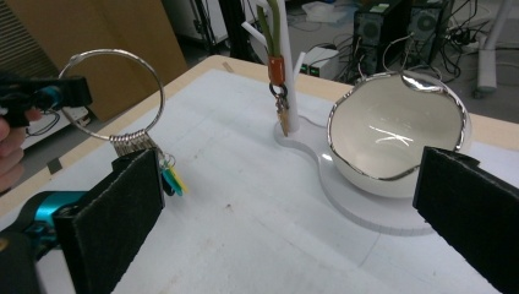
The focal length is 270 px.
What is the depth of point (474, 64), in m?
1.47
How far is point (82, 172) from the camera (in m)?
0.45
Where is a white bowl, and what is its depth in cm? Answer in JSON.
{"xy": [400, 113], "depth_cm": 30.9}
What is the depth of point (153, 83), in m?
1.94
